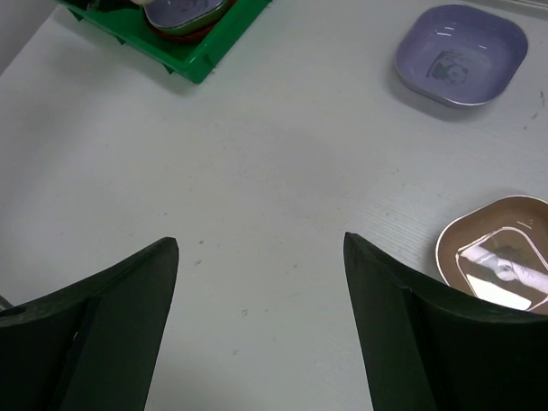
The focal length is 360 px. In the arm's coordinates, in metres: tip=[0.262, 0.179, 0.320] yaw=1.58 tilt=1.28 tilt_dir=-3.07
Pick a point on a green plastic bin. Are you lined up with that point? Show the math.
Green plastic bin: at (194, 61)
Spot straight below the gripper: (316, 309)
Offset right in the image: about -0.149 m
Offset up in the image: about 0.330 m
Image right, in the arm's axes = (cos(yaw), sin(yaw)) = (cos(1.58), sin(1.58)) = (-0.009, 1.000)
Image up, in the arm's axes = (-sin(yaw), cos(yaw)) = (-1.000, -0.009)
Move = offset right * image right + offset up * image up = -0.149 * (-0.009, 1.000) + 0.330 * (-1.000, -0.009) = (-0.329, -0.152) m
Goal = tip + move = (0.262, 0.179) + (-0.329, -0.152) = (-0.067, 0.027) m
Distance to move = sqrt((-0.329)^2 + (-0.152)^2) = 0.362 m
Lined up (within 0.02 m)? 0.362 >= 0.02, so no
